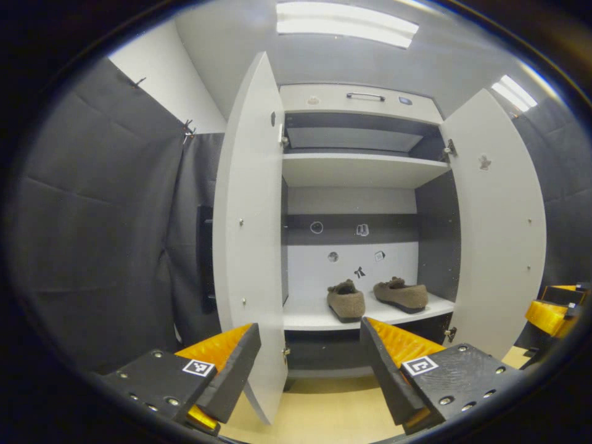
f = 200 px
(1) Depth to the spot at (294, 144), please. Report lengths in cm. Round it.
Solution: 69 cm
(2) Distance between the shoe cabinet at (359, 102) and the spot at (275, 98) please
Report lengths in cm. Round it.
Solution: 27 cm
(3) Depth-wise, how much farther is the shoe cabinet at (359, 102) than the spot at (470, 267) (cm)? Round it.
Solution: 12 cm
